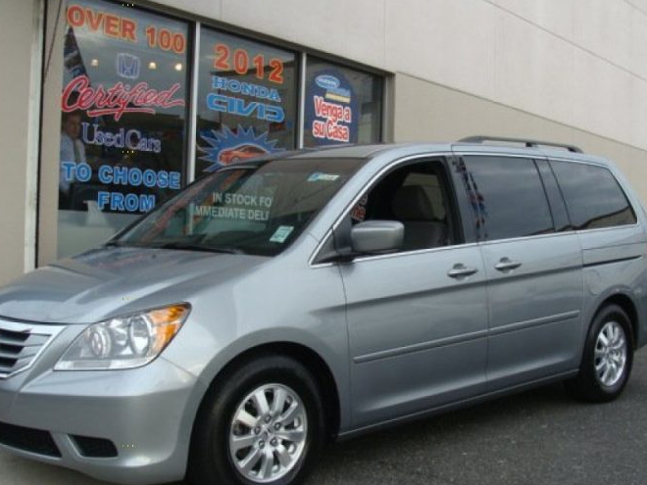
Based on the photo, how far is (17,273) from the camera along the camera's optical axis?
6081 millimetres

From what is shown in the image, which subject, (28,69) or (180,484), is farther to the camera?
(28,69)

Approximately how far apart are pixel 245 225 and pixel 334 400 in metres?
1.07

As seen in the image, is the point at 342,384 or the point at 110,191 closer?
the point at 342,384

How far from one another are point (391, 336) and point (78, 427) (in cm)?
167

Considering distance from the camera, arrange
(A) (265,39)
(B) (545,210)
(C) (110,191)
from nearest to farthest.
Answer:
(B) (545,210)
(C) (110,191)
(A) (265,39)

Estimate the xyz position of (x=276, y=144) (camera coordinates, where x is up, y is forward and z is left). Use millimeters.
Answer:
(1107, 8756, 526)

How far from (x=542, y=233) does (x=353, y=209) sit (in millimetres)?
1686

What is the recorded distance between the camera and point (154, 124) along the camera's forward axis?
7.42 meters

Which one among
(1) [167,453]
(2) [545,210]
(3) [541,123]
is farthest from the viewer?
(3) [541,123]

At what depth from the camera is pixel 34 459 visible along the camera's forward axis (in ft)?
11.4

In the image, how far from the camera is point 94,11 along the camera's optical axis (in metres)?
6.95

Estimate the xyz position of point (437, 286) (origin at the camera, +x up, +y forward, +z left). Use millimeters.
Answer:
(-252, 4416, -651)

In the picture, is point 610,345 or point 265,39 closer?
point 610,345

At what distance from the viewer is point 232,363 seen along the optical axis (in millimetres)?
3573

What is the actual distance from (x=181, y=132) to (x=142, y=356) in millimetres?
4643

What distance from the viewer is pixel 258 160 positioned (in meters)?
5.01

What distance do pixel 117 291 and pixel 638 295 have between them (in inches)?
163

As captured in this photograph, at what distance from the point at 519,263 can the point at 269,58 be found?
4.60 meters

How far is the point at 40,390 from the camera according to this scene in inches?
133

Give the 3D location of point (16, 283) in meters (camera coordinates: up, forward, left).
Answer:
(-0.22, 4.12, 1.64)

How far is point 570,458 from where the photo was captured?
4565mm

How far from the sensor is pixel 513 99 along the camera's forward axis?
12335 millimetres
